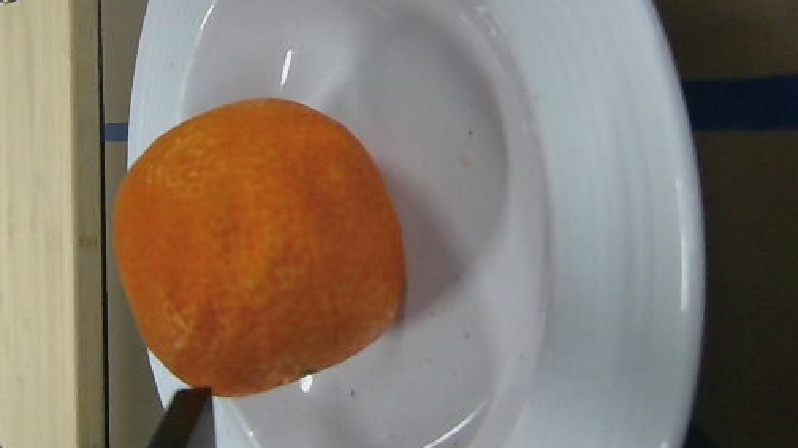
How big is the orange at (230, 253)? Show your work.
Actual span ≈ 6.8 cm
Endpoints: (127, 293), (387, 193)
Span in the image = √((387 − 127)² + (293 − 193)²) = 279 px
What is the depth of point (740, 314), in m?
0.13
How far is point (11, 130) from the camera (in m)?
0.50
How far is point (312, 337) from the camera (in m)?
0.17
